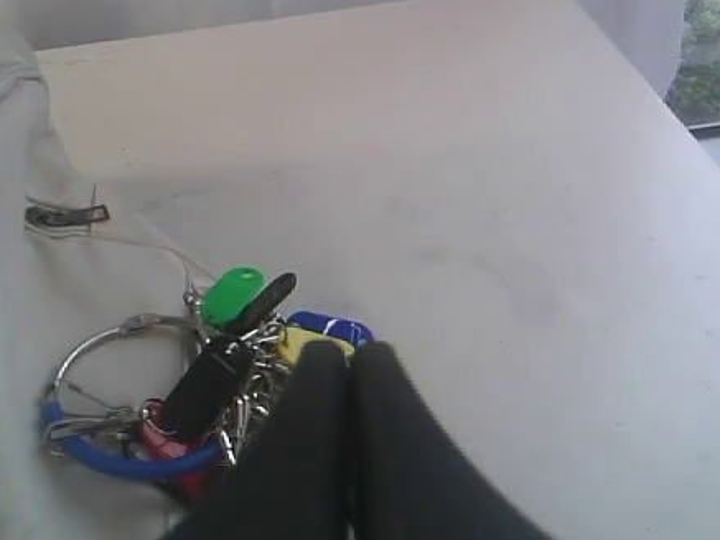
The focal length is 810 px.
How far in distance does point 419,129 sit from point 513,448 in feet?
0.889

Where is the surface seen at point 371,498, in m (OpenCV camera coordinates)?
(0.001, 0.022, 0.083)

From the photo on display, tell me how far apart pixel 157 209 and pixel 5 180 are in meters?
0.236

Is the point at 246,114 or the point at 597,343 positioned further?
the point at 246,114

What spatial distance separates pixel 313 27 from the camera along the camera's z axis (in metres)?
0.723

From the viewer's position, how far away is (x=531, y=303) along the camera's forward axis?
17.24 inches

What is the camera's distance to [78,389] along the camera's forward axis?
13.29 inches

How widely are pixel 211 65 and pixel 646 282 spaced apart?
412 millimetres

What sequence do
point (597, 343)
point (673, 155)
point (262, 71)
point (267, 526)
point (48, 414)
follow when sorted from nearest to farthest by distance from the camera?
point (267, 526), point (48, 414), point (597, 343), point (673, 155), point (262, 71)

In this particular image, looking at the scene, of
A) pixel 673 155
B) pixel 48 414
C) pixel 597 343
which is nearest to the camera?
pixel 48 414

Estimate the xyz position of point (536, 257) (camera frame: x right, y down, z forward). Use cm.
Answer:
(10.0, -0.7, 46.5)

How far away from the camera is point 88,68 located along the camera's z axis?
0.701m

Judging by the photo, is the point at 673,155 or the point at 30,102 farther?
the point at 673,155

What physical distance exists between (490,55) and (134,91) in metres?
0.294

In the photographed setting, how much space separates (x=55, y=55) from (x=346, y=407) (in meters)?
0.724

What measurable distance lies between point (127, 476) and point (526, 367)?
0.195 metres

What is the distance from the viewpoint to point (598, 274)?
451 mm

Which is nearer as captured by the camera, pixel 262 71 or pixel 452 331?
pixel 452 331

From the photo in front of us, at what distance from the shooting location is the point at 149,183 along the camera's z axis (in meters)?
0.550

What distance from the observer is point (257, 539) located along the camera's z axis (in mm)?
71

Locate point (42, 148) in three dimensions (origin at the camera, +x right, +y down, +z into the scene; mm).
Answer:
(-171, -65, 429)

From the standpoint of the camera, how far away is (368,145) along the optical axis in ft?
1.851

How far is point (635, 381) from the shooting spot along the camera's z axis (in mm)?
396
